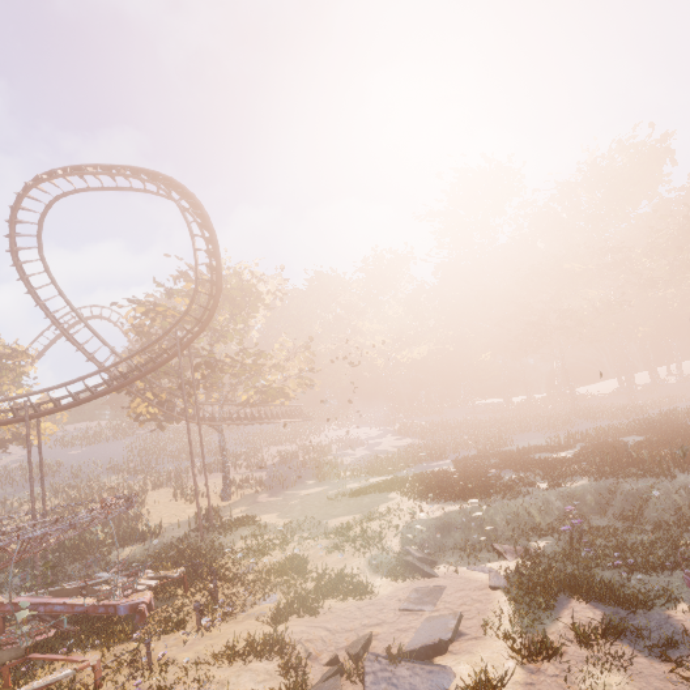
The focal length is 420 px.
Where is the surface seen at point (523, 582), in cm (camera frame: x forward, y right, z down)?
(1113, 506, 673)

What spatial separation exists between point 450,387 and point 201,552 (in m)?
57.5

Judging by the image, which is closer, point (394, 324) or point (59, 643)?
point (59, 643)

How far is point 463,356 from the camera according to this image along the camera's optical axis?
67.0 m

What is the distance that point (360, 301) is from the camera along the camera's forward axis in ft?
217

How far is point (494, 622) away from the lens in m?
8.90

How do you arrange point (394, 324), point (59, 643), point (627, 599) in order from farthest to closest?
point (394, 324) > point (59, 643) > point (627, 599)

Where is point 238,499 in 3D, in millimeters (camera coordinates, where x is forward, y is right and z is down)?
(34815, -8778, 13021)

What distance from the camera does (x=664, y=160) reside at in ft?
176

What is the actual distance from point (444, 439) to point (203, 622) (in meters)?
40.0

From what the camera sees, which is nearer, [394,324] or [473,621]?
[473,621]

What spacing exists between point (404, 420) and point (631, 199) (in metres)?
43.6

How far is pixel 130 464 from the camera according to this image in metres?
52.0

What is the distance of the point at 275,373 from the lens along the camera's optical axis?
35.7 metres

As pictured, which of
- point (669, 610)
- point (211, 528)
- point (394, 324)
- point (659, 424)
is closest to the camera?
point (669, 610)

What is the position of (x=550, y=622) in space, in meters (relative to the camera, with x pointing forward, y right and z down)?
(8.90, 4.72, 6.37)

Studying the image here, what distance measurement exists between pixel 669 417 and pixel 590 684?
32858 millimetres

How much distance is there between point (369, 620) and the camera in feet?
36.1

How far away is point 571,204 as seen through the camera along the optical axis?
6488 cm

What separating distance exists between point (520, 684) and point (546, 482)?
44.0 ft

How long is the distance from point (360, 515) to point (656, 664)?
15312 mm

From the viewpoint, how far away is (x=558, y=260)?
53060 millimetres

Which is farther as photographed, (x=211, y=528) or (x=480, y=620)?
(x=211, y=528)
